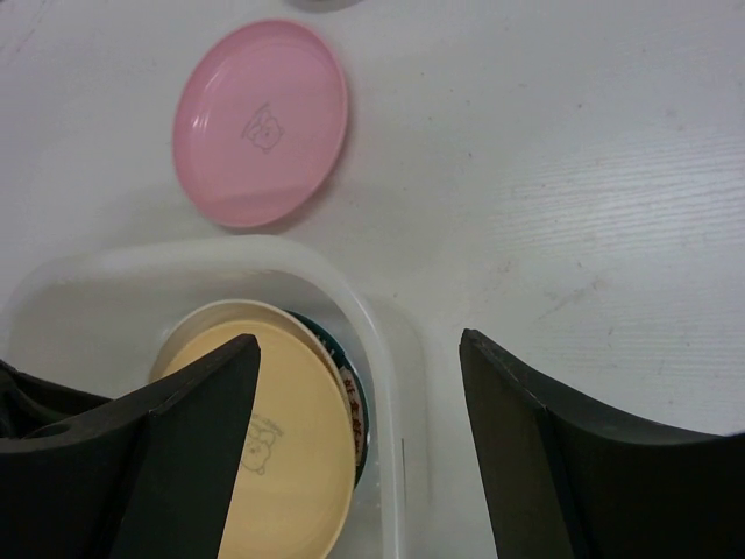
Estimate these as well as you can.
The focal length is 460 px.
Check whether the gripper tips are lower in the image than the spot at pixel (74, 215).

Yes.

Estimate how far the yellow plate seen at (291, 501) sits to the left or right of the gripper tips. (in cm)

Probably 6.0cm left.

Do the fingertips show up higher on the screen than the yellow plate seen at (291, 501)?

Yes.

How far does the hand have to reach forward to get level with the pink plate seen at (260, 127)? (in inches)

Approx. 12.8in.

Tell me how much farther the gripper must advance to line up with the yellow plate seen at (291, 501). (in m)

0.018m.

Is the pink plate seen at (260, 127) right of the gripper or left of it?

Left, no doubt.

